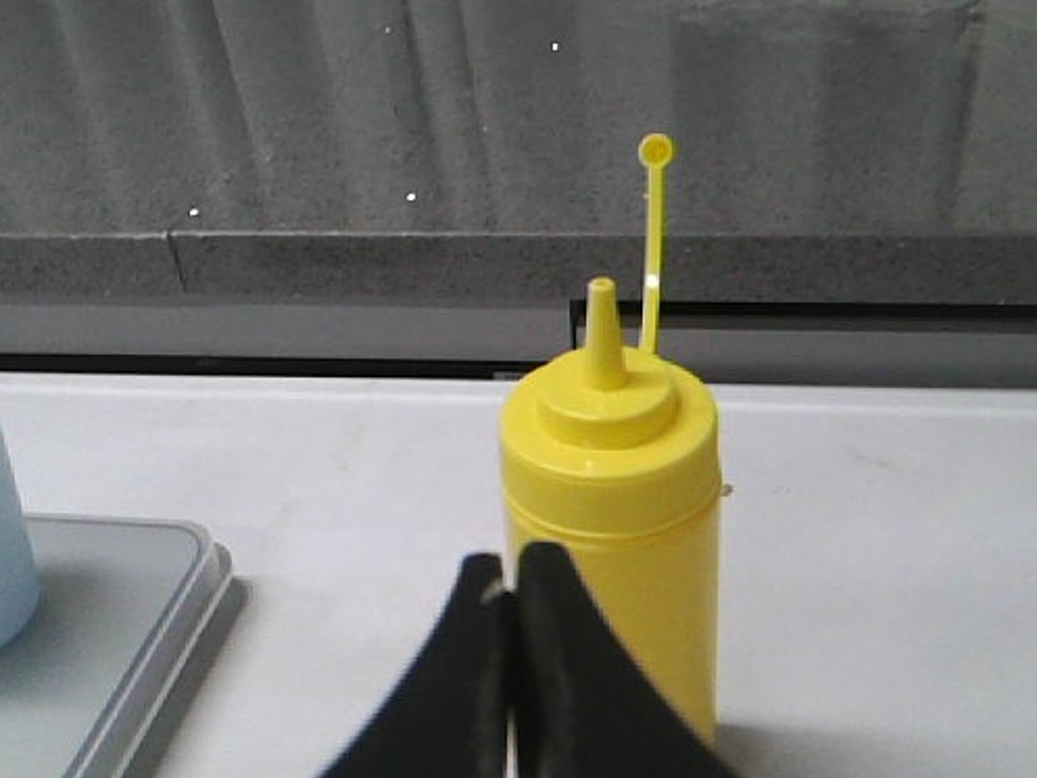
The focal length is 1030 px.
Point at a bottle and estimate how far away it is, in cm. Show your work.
Pixel: (610, 430)
Opposite edges: (505, 509), (718, 509)
Size in pixels = 718 − 505 = 213 px
Actual size ≈ 5.8 cm
Distance = focal length × actual size ÷ size in pixels = 1030 × 5.8 ÷ 213 = 28.0 cm
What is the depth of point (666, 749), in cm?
7.4
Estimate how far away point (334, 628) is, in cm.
44.2
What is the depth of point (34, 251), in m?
0.60
